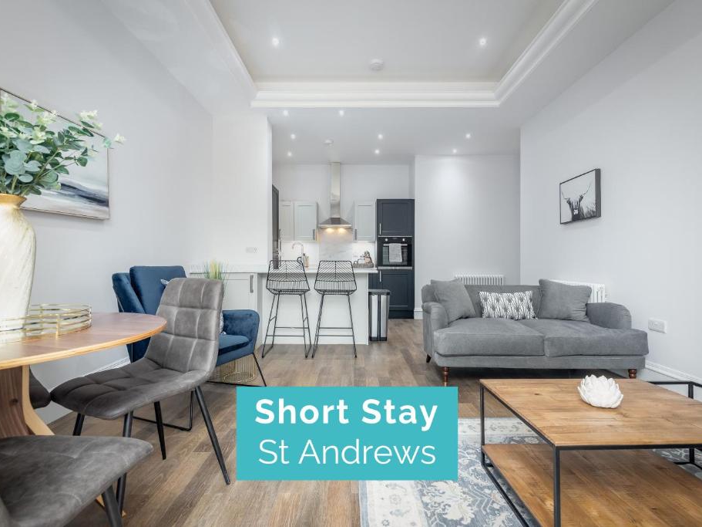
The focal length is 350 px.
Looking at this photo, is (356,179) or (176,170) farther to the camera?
(356,179)

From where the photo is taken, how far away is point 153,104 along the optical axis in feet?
11.3

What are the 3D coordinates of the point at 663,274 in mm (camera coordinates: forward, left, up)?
(2884, -2576, -88)

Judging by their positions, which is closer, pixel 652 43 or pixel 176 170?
pixel 652 43

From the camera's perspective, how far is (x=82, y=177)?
255 cm

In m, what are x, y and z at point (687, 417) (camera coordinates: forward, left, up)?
(1.47, -1.42, -0.64)

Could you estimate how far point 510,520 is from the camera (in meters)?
1.45

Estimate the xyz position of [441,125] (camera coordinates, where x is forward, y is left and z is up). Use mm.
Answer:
(5132, -1321, 2023)

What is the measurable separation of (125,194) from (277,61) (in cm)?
228

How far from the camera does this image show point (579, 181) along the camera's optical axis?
387 cm

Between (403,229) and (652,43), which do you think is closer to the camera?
(652,43)

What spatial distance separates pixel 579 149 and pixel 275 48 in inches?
139

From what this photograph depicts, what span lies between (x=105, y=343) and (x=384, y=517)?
1272mm

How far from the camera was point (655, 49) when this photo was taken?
294cm

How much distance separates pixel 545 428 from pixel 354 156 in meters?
6.12

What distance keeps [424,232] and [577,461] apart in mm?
5280

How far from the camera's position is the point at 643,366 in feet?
9.43

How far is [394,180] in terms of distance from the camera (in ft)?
24.1

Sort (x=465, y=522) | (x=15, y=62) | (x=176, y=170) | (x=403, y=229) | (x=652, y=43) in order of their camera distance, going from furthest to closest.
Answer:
(x=403, y=229) → (x=176, y=170) → (x=652, y=43) → (x=15, y=62) → (x=465, y=522)

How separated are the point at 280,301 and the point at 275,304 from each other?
0.31ft

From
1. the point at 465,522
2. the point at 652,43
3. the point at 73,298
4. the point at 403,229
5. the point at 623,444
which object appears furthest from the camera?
the point at 403,229

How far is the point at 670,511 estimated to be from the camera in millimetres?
1327

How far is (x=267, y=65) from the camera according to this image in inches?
162
